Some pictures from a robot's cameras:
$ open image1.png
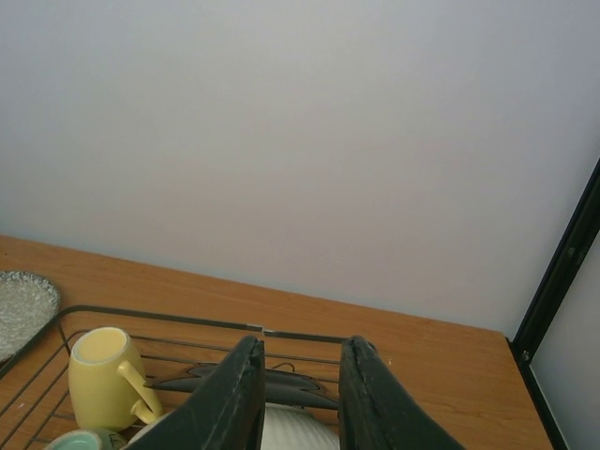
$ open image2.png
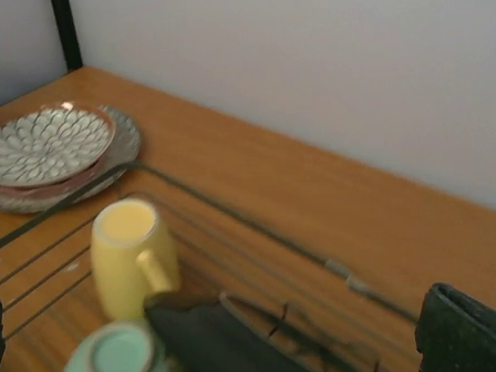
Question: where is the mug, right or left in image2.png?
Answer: Left

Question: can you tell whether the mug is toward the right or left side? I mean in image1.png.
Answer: Left

